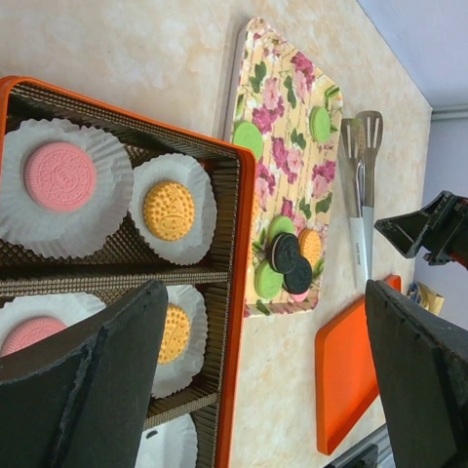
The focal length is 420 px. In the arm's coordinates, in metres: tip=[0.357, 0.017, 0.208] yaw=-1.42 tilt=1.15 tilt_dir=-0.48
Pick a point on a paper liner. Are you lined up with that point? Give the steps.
Paper liner: at (60, 234)
Going straight down, the gripper lands at: (28, 257)
Error right in the picture ≈ 0.020 m
Error up in the picture ≈ 0.014 m
Picture right, in the arm's axes = (cos(yaw), sin(yaw)) = (cos(-1.42), sin(-1.42)) = (0.150, -0.989)
Picture up, in the arm's axes = (-sin(yaw), cos(yaw)) = (0.989, 0.150)
Move = error right × picture right + error up × picture up = 0.020 × (0.150, -0.989) + 0.014 × (0.989, 0.150) = (0.017, -0.018) m
New position = tip + move = (0.357, 0.017) + (0.017, -0.018) = (0.374, -0.001) m
Distance to move = √(0.017² + (-0.018)²) = 0.025 m
Lined up (within 0.02 m)? 0.025 ≥ 0.02, so no
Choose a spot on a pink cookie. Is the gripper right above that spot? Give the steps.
Pink cookie: at (60, 171)
Going straight down, the gripper lands at: (28, 257)
Error right in the picture ≈ 0.018 m
Error up in the picture ≈ 0.054 m
Picture right, in the arm's axes = (cos(yaw), sin(yaw)) = (cos(-1.42), sin(-1.42)) = (0.150, -0.989)
Picture up, in the arm's axes = (-sin(yaw), cos(yaw)) = (0.989, 0.150)
Move = error right × picture right + error up × picture up = 0.018 × (0.150, -0.989) + 0.054 × (0.989, 0.150) = (0.056, -0.010) m
New position = tip + move = (0.357, 0.017) + (0.056, -0.010) = (0.413, 0.007) m
Distance to move = √(0.056² + (-0.010)²) = 0.057 m
Lined up (within 0.02 m)? 0.057 ≥ 0.02, so no
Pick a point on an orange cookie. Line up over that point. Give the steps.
Orange cookie: at (170, 204)
Going straight down, the gripper lands at: (28, 257)
Error right in the picture ≈ 0.107 m
Error up in the picture ≈ 0.035 m
Picture right, in the arm's axes = (cos(yaw), sin(yaw)) = (cos(-1.42), sin(-1.42)) = (0.150, -0.989)
Picture up, in the arm's axes = (-sin(yaw), cos(yaw)) = (0.989, 0.150)
Move = error right × picture right + error up × picture up = 0.107 × (0.150, -0.989) + 0.035 × (0.989, 0.150) = (0.051, -0.101) m
New position = tip + move = (0.357, 0.017) + (0.051, -0.101) = (0.408, -0.084) m
Distance to move = √(0.051² + (-0.101)²) = 0.113 m
Lined up already (within 0.02 m)? 0.113 ≥ 0.02, so no
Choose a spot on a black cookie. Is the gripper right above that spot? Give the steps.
Black cookie: at (298, 277)
Going straight down, the gripper lands at: (28, 257)
Error right in the picture ≈ 0.305 m
Error up in the picture ≈ -0.045 m
Picture right, in the arm's axes = (cos(yaw), sin(yaw)) = (cos(-1.42), sin(-1.42)) = (0.150, -0.989)
Picture up, in the arm's axes = (-sin(yaw), cos(yaw)) = (0.989, 0.150)
Move = error right × picture right + error up × picture up = 0.305 × (0.150, -0.989) + (-0.045) × (0.989, 0.150) = (0.001, -0.308) m
New position = tip + move = (0.357, 0.017) + (0.001, -0.308) = (0.358, -0.291) m
Distance to move = √(0.001² + (-0.308)²) = 0.308 m
Lined up (within 0.02 m)? 0.308 ≥ 0.02, so no
